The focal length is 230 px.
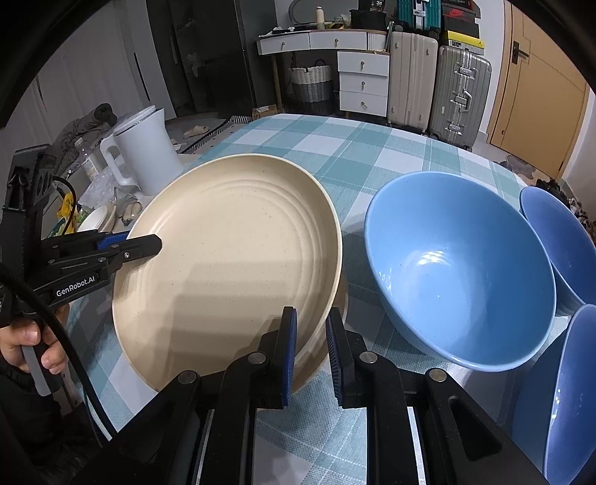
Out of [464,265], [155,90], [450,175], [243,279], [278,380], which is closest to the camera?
[278,380]

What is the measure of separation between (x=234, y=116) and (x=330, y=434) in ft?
8.224

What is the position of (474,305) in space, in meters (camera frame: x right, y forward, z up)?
(0.172, 0.188, -0.051)

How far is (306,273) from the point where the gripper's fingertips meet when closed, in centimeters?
3.4

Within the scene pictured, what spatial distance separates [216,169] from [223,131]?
6.571ft

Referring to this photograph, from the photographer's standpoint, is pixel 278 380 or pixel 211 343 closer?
pixel 278 380

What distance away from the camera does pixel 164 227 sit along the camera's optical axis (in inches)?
7.04

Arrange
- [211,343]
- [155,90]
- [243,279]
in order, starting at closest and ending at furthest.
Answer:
1. [211,343]
2. [243,279]
3. [155,90]

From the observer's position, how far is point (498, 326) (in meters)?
0.151

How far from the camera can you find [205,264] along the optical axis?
0.165 metres

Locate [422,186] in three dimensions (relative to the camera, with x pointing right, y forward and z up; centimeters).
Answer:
(10.7, 19.1, 6.6)

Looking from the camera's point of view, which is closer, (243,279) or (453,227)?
(243,279)

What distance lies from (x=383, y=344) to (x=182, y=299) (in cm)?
17.7

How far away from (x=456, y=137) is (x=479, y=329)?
5.647 ft

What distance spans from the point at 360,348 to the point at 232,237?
130 mm

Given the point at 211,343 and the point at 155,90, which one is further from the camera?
the point at 155,90

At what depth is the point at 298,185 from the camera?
0.567 feet

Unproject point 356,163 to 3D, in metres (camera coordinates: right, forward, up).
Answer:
(0.081, 0.363, 0.160)

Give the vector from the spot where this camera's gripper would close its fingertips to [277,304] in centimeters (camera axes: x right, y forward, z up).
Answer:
(-2.2, 1.7, 0.5)

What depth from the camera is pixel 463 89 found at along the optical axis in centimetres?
95.7

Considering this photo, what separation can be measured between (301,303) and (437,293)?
0.148 m

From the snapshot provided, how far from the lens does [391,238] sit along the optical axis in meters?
0.194

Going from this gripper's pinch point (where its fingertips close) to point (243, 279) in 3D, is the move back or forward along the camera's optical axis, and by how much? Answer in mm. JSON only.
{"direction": "forward", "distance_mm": 28}

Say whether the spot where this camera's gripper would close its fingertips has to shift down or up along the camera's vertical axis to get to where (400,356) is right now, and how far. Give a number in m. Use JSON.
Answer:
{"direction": "down", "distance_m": 0.055}

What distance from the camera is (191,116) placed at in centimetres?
223.7

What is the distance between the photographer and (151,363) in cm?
12.1

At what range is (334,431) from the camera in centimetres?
14.9
